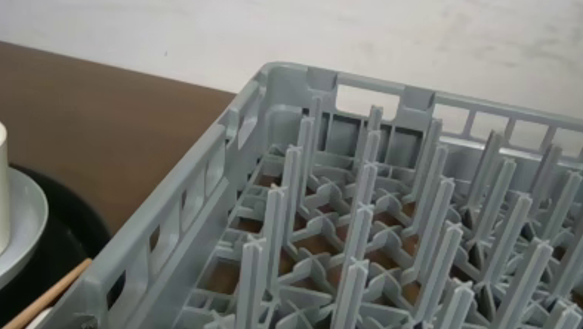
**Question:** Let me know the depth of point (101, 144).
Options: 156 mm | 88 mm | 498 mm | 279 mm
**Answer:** 498 mm

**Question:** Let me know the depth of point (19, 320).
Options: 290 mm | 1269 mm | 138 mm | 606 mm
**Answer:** 290 mm

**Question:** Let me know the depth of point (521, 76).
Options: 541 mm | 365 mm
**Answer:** 541 mm

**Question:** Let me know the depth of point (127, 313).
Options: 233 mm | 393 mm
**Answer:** 233 mm

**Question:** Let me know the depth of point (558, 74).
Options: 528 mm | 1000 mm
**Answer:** 528 mm

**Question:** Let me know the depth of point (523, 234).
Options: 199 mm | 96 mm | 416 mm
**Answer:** 416 mm

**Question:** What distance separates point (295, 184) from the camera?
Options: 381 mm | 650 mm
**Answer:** 381 mm

